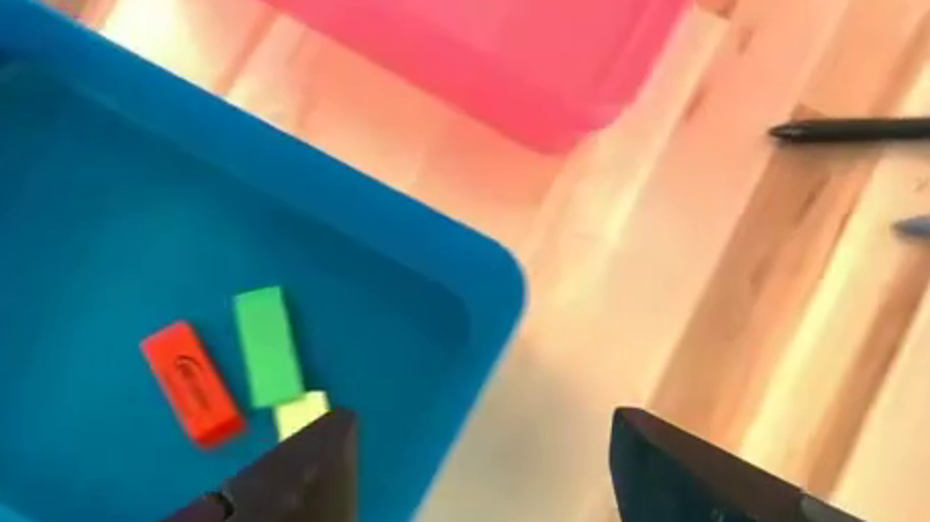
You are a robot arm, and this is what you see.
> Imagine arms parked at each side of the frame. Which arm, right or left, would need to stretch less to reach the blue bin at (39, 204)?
Left.
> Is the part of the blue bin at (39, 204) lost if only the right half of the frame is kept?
Yes.
